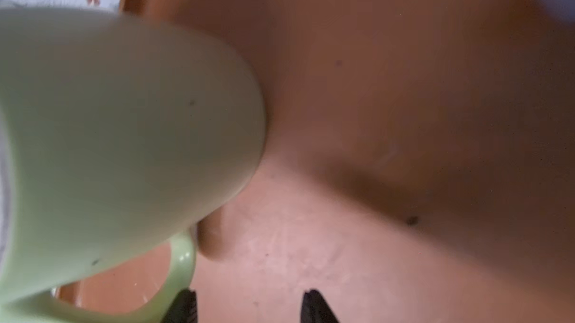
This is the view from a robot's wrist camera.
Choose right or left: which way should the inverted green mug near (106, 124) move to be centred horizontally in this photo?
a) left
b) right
b
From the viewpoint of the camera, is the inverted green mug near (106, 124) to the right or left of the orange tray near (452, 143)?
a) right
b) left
b
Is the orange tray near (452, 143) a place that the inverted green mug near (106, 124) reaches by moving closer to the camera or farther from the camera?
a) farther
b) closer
a
